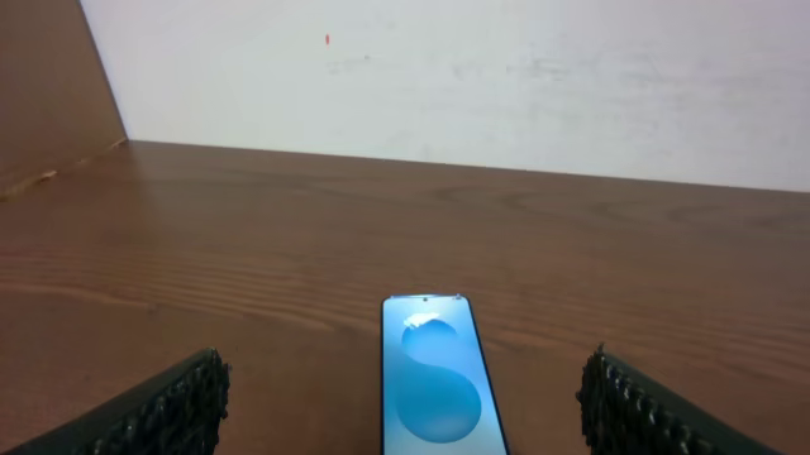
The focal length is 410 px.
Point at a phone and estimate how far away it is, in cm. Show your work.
Pixel: (439, 408)
Edges: (382, 374), (487, 374)
Span in the image = 487 - 382 = 105 px
Physical span: about 7.2 cm
Depth = focal length * physical span / span in the image = 410 * 7.2 / 105 = 28.1 cm
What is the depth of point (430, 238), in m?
0.445
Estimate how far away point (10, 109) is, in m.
0.492
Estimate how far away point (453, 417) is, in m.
0.256
